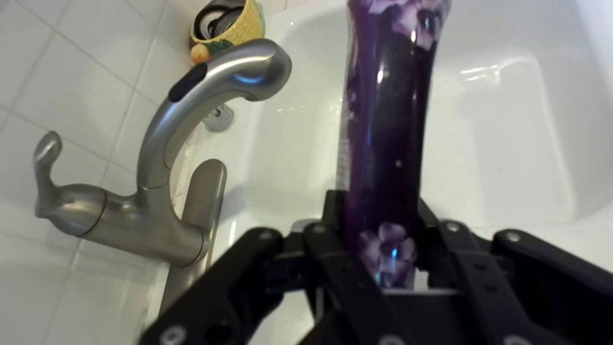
The distance between the lens and the faucet located at column 158, row 215 is 38 centimetres.
Behind the point at column 362, row 223, at a greater camera distance, sits the yellow pot located at column 246, row 28, by 45 centimetres.
The point at column 304, row 171 lies at roughly 65 centimetres from the camera.
Seen from the camera, the point at column 331, row 111 lies at a depth of 73 centimetres.
Subtracting the depth of the point at column 146, row 166 from that of the point at column 438, row 145 gives 29 centimetres.
The distance from the camera to the point at column 450, row 115 comes out to 63 centimetres.
The camera sees the point at column 475, row 246 at a depth of 11 centimetres.
